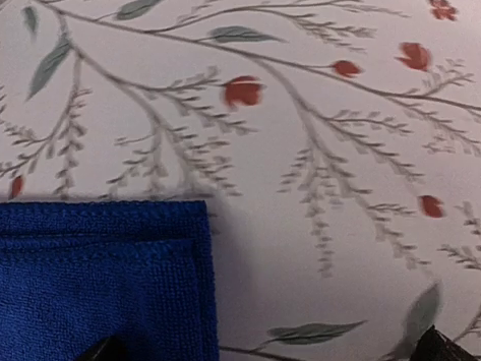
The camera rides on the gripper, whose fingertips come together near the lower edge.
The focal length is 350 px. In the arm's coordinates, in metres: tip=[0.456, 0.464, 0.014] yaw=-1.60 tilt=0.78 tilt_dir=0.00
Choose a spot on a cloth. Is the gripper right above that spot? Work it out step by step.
Cloth: pixel (42, 280)
Going straight down, the gripper lands at: (271, 355)
Offset right in the image ~ -0.079 m
Offset up in the image ~ 0.020 m
Image right, in the arm's axes = (cos(yaw), sin(yaw)) = (cos(-1.60), sin(-1.60)) = (-0.029, -1.000)
Image up, in the arm's axes = (-sin(yaw), cos(yaw)) = (1.000, -0.029)
Move = offset right * image right + offset up * image up = -0.079 * (-0.029, -1.000) + 0.020 * (1.000, -0.029) = (0.022, 0.078) m
New position = tip + move = (0.456, 0.464) + (0.022, 0.078) = (0.478, 0.542) m
Length of the move = sqrt(0.022**2 + 0.078**2) = 0.081 m
Lined up (within 0.02 m)? 0.081 >= 0.02, so no
